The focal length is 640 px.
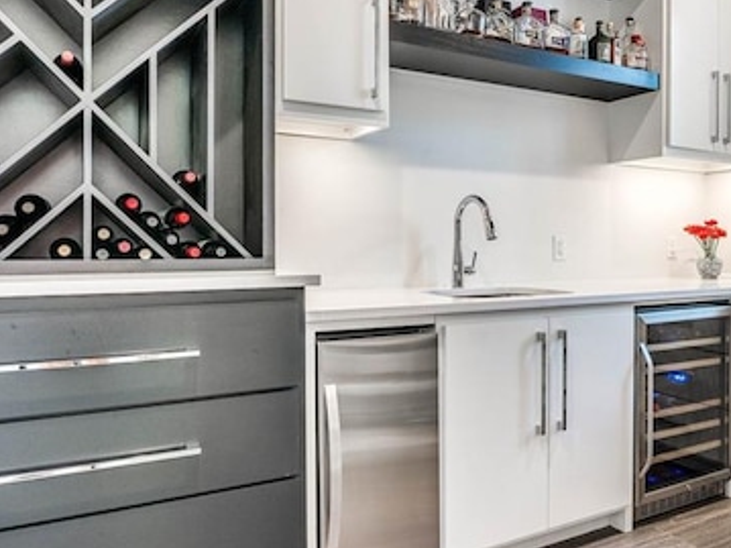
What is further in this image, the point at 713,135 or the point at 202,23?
the point at 713,135

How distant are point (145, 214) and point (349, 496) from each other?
0.97m

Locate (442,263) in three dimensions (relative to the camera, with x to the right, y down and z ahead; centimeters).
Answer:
(32, -5, 259)

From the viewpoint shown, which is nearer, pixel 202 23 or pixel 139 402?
pixel 139 402

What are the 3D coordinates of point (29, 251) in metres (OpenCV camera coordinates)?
(-0.96, -0.08, 1.95)

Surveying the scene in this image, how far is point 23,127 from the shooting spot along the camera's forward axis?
6.30ft

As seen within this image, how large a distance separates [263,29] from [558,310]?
131 centimetres

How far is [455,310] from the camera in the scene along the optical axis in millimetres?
1963

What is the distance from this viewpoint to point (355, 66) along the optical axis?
1969 millimetres

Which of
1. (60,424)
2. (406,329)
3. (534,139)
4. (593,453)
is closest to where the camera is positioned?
(60,424)

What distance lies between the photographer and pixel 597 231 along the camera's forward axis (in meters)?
2.94

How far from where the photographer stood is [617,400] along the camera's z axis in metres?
2.31

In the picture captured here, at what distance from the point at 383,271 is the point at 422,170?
433 millimetres

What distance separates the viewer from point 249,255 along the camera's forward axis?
6.18ft

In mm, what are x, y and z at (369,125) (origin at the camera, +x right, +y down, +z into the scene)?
(18, -491, 2073)

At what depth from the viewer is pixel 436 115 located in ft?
8.29

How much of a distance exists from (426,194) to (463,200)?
0.53ft

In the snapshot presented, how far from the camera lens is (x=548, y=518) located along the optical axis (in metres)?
2.20

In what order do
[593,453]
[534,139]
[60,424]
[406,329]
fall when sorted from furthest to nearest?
[534,139], [593,453], [406,329], [60,424]

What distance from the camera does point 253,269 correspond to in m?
1.85

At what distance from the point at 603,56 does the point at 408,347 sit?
163 centimetres

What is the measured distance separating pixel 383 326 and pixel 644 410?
1.14 metres

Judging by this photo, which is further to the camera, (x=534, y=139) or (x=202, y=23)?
(x=534, y=139)
